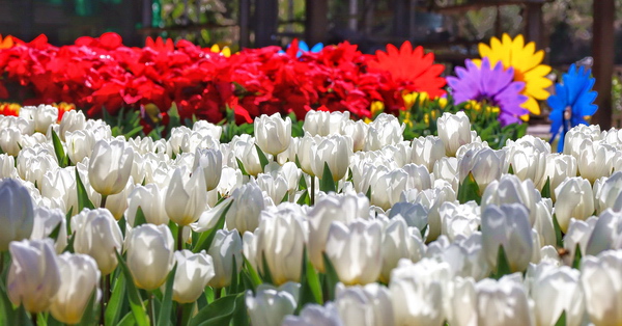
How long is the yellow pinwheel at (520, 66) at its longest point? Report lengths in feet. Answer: 0.6
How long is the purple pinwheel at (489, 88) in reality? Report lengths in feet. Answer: 0.6
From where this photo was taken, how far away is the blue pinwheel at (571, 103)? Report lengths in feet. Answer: 8.8
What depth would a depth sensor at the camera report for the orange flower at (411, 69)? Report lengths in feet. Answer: 10.0
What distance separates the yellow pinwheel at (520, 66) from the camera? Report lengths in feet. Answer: 9.8
